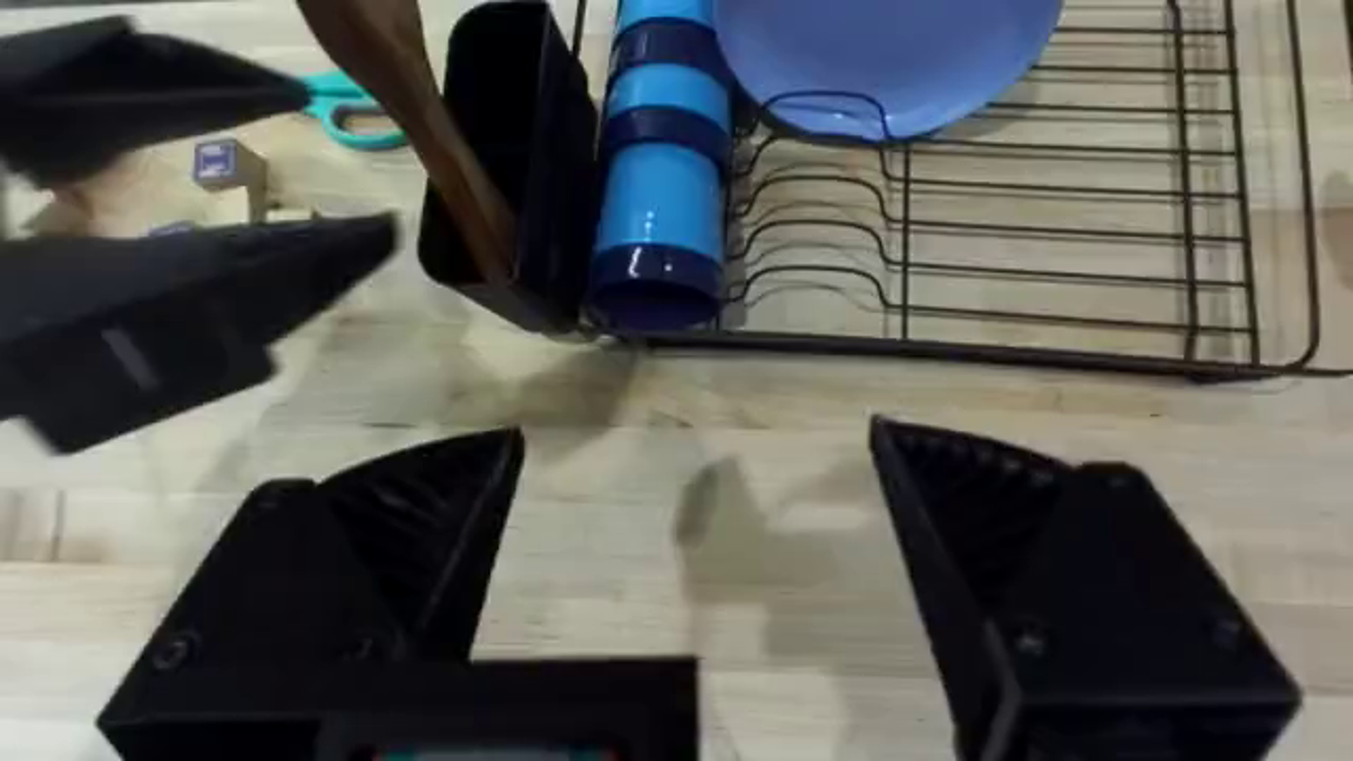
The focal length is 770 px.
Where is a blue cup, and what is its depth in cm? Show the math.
Pixel: (656, 288)
Edges: (656, 142), (656, 328)
Apparent span = 328 − 142 = 186 px
Real span ≈ 10.0 cm
Distance from the camera = focal length × real span ÷ apparent span = 770 × 10.0 ÷ 186 = 41.4 cm
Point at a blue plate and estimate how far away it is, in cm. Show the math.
Pixel: (927, 56)
Edges: (732, 70), (1026, 70)
Apparent span = 1026 − 732 = 294 px
Real span ≈ 16.0 cm
Distance from the camera = focal length × real span ÷ apparent span = 770 × 16.0 ÷ 294 = 41.9 cm
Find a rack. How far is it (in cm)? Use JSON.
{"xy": [1079, 235], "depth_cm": 46.4}
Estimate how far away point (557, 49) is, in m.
0.398
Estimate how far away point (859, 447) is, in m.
0.450
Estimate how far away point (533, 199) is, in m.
0.371
